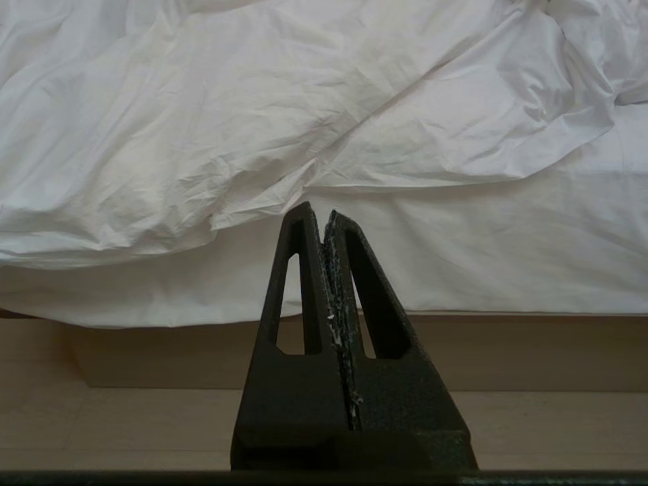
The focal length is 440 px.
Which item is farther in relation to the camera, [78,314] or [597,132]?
[78,314]

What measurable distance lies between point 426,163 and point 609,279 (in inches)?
12.60

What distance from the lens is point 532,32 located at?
54.0 cm

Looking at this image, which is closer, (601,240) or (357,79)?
(357,79)

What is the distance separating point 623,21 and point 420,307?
0.411m

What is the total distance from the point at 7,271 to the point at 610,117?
0.751m

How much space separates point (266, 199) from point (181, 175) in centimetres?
9.5

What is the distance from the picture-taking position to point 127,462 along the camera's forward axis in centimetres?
73.3

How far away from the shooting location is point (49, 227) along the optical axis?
0.435 m

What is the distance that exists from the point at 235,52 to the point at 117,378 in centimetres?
66.0

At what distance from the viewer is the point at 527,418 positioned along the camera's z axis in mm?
868

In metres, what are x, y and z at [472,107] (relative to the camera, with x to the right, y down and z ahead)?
(0.172, -0.158, 0.524)

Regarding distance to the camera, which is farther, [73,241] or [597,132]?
[597,132]

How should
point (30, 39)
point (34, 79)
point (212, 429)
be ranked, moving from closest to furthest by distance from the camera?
point (34, 79)
point (30, 39)
point (212, 429)

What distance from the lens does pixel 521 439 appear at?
0.834 meters

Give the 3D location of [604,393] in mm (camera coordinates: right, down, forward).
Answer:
(563, 303, 920)

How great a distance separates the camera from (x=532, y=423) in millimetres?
862

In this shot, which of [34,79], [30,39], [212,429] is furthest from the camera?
[212,429]

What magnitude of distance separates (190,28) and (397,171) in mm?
302

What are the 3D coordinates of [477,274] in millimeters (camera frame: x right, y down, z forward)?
(203, 42, 602)

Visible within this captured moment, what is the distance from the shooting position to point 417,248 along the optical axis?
58.1 cm

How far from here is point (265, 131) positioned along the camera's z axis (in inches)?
17.80

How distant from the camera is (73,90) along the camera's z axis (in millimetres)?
459
